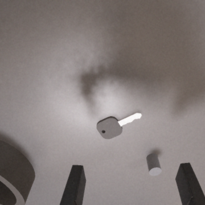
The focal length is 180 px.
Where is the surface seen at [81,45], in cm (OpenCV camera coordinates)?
(-1.9, -5.0, 14.9)

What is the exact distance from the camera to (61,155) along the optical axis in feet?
0.685

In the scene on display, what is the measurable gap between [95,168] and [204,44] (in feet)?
0.614

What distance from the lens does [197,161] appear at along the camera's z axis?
205mm

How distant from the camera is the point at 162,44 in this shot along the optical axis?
144 millimetres

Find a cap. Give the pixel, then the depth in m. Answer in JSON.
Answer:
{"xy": [153, 164], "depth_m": 0.183}

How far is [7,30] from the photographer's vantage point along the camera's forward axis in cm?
14.5

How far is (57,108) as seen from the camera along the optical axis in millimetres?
179

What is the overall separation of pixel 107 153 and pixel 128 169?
0.038 meters

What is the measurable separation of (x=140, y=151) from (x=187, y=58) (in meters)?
0.115

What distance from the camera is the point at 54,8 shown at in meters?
0.135

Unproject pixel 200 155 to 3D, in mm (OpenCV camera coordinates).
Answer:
(126, 69, 199)

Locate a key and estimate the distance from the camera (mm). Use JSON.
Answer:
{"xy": [114, 125], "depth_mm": 180}

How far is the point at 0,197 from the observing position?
0.212 m

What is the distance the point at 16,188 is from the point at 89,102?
13.5 centimetres

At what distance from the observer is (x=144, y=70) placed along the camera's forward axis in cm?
15.6
